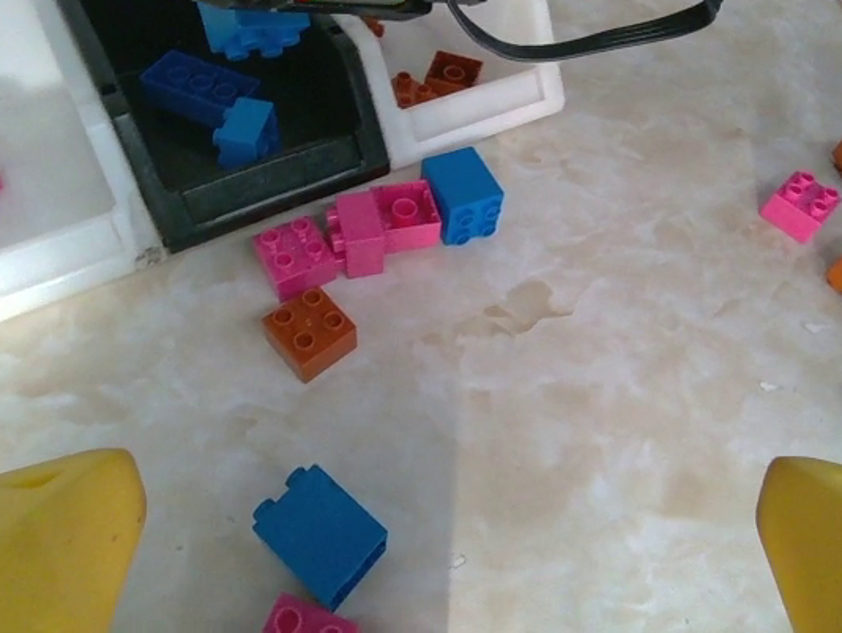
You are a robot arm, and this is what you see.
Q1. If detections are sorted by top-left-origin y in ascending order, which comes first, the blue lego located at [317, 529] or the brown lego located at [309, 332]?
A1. The brown lego.

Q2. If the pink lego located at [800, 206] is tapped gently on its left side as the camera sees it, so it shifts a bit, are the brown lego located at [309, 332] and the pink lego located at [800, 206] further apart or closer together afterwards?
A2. Further apart.

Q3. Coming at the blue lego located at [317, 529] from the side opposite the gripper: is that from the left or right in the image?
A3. Left.

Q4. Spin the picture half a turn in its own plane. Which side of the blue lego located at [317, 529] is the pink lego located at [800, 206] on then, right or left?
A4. Left.

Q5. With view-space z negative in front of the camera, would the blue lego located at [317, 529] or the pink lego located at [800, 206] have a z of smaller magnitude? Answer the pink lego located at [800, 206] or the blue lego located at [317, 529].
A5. The blue lego.

